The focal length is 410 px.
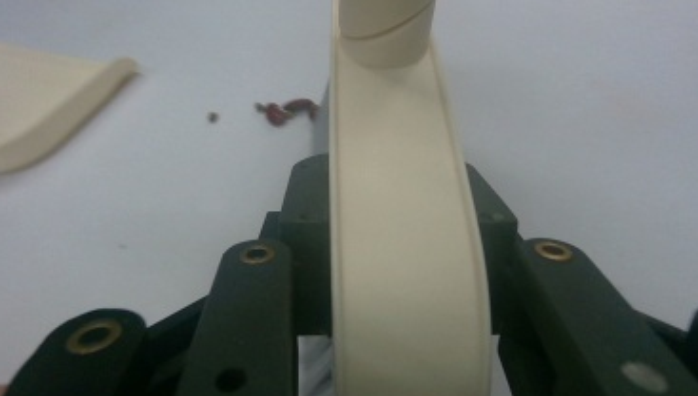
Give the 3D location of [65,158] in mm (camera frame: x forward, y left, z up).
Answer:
(225, 155, 21)

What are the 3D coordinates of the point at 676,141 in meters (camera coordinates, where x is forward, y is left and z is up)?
(0.175, -0.140, 0.024)

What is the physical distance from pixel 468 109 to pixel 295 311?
163mm

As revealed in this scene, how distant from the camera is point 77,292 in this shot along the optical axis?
17.0 cm

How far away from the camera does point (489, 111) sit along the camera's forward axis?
0.660 ft

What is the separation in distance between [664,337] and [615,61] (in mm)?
193

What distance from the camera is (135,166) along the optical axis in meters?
0.212

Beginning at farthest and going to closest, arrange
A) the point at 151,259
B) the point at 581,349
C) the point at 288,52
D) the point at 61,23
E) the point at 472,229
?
the point at 61,23 > the point at 288,52 > the point at 151,259 > the point at 472,229 > the point at 581,349

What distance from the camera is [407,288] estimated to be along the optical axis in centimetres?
7.0

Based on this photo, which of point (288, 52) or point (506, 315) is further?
point (288, 52)

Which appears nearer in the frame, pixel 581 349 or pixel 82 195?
pixel 581 349

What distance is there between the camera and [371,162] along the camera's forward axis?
0.081m

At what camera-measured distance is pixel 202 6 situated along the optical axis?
1.022 feet

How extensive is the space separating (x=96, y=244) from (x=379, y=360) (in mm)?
168

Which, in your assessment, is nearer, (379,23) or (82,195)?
(379,23)

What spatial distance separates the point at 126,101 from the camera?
249mm

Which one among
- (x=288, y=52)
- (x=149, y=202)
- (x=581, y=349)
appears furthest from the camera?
(x=288, y=52)

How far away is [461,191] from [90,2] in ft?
1.299

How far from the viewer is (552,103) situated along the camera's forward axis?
199 millimetres

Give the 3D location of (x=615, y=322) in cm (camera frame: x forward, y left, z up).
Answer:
(5.7, -3.7, -1.7)

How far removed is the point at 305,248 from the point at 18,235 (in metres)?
0.187

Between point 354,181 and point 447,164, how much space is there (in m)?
0.019

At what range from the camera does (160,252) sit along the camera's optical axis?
0.177 metres
